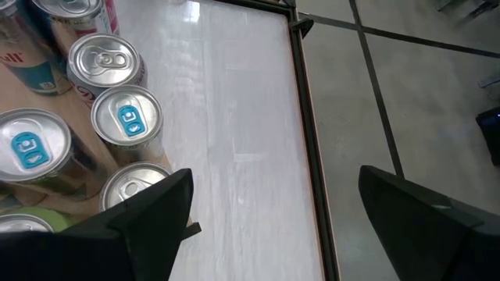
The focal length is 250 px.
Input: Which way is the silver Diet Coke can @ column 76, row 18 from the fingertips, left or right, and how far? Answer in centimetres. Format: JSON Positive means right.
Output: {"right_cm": -15.9}
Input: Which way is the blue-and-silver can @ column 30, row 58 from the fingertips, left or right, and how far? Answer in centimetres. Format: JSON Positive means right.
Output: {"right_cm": -21.8}
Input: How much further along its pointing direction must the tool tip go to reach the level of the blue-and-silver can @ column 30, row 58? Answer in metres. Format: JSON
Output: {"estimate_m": 0.152}
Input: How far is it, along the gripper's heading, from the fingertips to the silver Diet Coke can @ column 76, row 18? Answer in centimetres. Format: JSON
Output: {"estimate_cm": 14.2}
